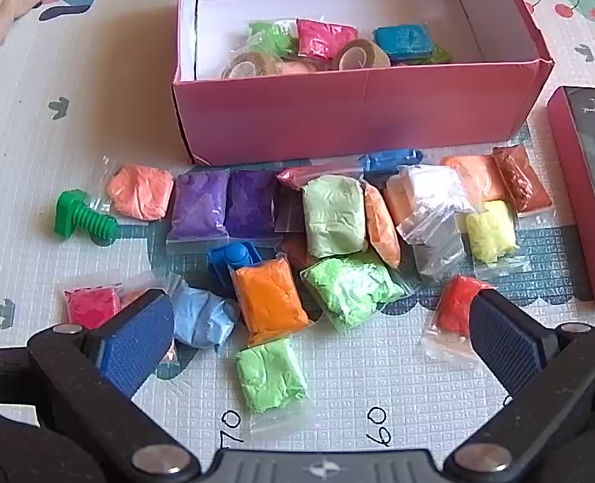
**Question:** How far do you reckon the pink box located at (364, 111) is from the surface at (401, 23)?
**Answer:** about 7.0 inches

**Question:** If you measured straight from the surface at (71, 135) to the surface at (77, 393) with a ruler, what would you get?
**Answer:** about 17.1 inches

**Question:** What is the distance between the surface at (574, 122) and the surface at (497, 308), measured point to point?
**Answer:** about 15.2 inches

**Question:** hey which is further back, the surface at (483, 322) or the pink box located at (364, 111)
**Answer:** the pink box located at (364, 111)

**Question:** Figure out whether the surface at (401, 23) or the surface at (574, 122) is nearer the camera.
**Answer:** the surface at (574, 122)

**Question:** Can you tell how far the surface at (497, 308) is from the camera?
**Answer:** about 4.9 inches

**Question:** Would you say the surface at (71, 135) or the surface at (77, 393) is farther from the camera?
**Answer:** the surface at (71, 135)

